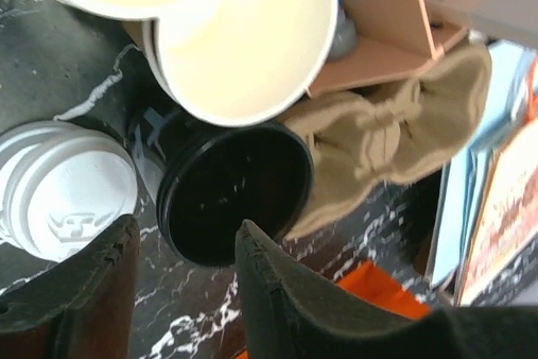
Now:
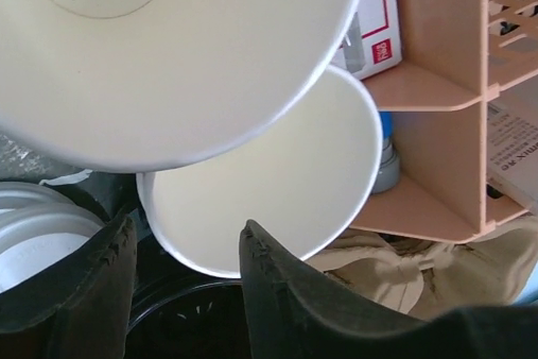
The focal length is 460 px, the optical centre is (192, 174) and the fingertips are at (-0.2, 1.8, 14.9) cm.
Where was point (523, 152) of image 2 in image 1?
out of view
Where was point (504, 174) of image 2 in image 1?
[440, 2]
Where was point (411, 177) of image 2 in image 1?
[366, 36]
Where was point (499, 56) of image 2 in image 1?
out of view
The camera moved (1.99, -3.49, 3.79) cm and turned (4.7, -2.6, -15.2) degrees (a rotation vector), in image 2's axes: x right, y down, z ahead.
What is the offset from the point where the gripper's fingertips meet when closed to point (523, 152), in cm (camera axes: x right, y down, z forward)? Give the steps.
Same point in image 1: out of view, so can't triangulate
Depth by eye ≈ 22.7 cm
Right of the camera ≈ 16.6 cm
Down from the camera ≈ -1.1 cm
Offset = (right, down, depth) - fingertips = (16.6, -1.1, 22.7) - (-0.2, 1.8, 14.9) = (16.8, -2.9, 7.8) cm
Is that point where the fingertips would close? no
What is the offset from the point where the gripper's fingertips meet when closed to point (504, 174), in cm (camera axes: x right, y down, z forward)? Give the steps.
Same point in image 1: (440, 2)
Lens distortion: small
Without the rotation = (440, 2) rotated by (-4.7, 2.6, 15.2) degrees = (494, 113)
Parallax in y = 113 - 174 = -61 px
Pixels from centre = 113 - 174 = -61 px
Depth = (focal length × move down - pixels from centre × move ahead) / parallax = (460 × (-3.49) - (-61) × 3.79) / (-61) = (-1605.4 - (-231.19)) / (-61) = -1374.21 / (-61) = 22.5 cm
Right of the camera ≈ 15.4 cm
Down from the camera ≈ 0.0 cm
Offset = (right, down, depth) - fingertips = (15.4, 0.0, 22.5) - (-0.2, 1.8, 14.9) = (15.6, -1.8, 7.6) cm
Is that point where the fingertips would close? no
